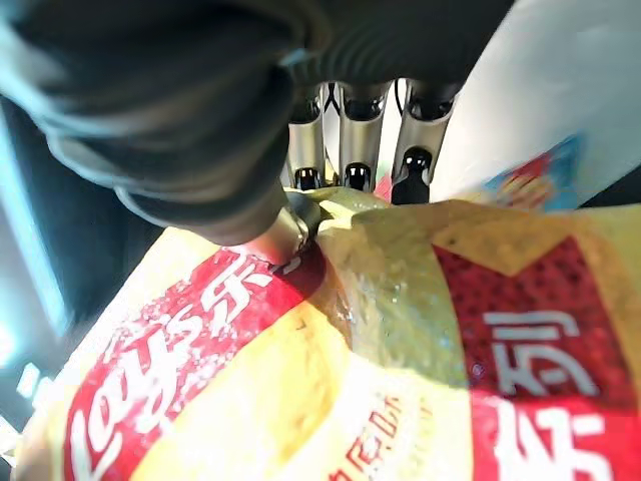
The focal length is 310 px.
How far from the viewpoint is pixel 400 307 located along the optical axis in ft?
0.265

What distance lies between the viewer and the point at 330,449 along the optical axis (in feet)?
0.222

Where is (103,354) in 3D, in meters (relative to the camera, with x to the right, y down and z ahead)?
(-0.071, 0.035, 0.112)

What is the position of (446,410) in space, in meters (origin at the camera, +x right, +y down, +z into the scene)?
(0.029, 0.031, 0.064)

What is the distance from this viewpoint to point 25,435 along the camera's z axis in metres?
0.106

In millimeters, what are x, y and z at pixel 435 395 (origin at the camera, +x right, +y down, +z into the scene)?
(27, 29, 67)

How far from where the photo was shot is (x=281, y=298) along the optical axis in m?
0.098

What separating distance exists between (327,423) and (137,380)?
0.063 m

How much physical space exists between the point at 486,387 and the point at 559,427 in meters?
0.013

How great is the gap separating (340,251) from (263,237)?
2.4 cm

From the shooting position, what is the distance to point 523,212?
0.090m

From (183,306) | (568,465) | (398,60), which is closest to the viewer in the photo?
(568,465)

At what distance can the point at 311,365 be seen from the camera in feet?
0.264

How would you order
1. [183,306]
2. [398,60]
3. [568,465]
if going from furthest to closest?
1. [183,306]
2. [398,60]
3. [568,465]

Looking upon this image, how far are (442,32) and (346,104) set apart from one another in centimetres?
6.7

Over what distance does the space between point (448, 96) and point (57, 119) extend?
0.108 metres

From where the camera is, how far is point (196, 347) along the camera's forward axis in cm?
9.9

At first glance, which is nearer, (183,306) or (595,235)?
(595,235)

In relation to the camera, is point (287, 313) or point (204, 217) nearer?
point (204, 217)

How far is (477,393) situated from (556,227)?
4.9 centimetres

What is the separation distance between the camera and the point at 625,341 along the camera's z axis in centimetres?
6.2

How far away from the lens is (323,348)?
0.274 ft

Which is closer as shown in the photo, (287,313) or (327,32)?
(327,32)
